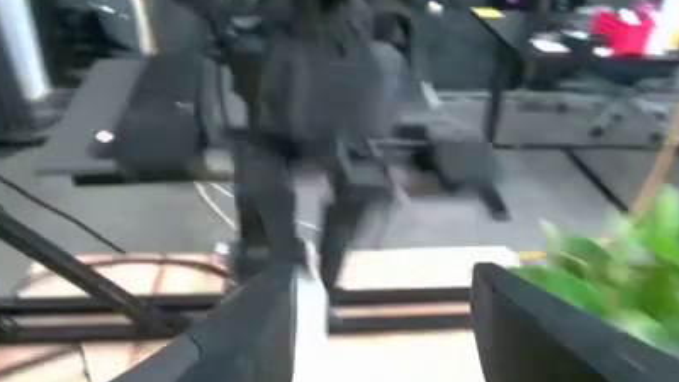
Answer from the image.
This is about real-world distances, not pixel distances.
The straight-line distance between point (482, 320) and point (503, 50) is 2.66 meters.
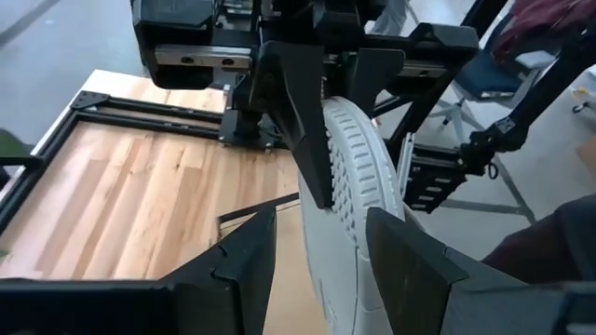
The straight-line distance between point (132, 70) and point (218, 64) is 2.31 meters.
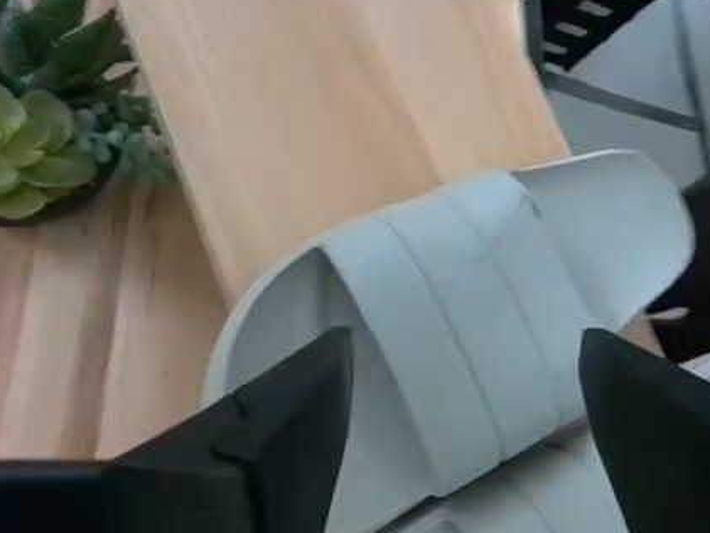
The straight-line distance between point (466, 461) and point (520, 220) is 0.08 meters.
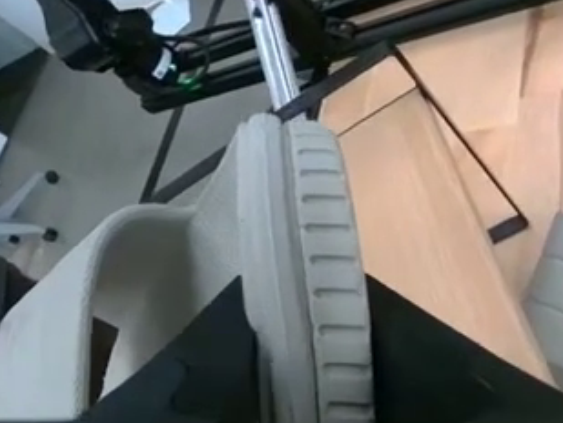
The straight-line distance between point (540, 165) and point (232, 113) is 1.94 meters.
